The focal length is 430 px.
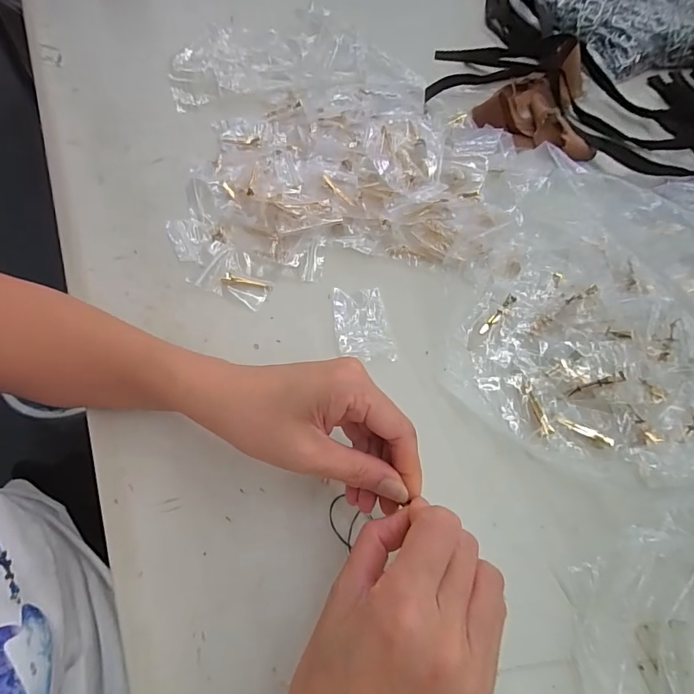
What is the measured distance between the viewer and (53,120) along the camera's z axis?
19.46 inches

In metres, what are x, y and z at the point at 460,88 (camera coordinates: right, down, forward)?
(0.141, -0.322, 0.540)

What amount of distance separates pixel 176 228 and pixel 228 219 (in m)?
0.048

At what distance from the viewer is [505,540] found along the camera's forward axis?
0.292 metres

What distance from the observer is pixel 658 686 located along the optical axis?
0.256m

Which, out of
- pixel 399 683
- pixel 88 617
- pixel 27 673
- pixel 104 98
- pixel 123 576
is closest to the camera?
pixel 399 683

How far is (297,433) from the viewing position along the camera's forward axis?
232 millimetres

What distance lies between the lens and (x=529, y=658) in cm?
26.2

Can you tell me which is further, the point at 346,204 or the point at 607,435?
the point at 346,204

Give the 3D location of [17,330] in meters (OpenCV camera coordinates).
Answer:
(-0.219, -0.011, 0.288)

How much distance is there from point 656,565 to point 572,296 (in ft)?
0.673

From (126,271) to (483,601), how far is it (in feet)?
1.221

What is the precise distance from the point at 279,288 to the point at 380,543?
23.3 centimetres

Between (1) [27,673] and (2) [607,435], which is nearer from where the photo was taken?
(1) [27,673]

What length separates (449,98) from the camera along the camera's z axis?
53.6 centimetres

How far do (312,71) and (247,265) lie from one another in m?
0.300

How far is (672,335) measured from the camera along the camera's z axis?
0.335 m

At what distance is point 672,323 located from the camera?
339 millimetres

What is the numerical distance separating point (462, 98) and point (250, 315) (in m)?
0.399

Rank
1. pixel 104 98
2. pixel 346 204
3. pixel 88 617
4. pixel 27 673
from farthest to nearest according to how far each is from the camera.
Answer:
pixel 104 98, pixel 346 204, pixel 88 617, pixel 27 673

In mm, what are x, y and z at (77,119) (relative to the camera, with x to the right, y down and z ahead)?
(-308, -260, 496)

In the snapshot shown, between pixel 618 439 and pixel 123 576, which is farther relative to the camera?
pixel 618 439

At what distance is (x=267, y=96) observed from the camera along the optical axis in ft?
1.680
